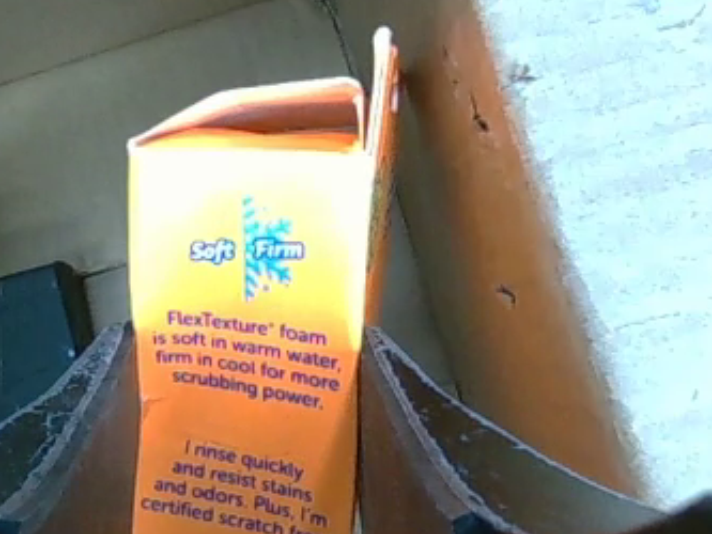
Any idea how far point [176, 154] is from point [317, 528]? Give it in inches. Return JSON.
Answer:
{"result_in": 2.5}
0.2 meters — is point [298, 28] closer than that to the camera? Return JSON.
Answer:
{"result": false}
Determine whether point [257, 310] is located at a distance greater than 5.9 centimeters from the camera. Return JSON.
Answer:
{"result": true}
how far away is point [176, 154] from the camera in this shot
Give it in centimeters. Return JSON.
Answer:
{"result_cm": 13.2}
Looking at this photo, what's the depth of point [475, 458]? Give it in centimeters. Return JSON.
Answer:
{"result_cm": 9.1}
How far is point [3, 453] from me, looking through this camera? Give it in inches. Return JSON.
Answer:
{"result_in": 3.4}
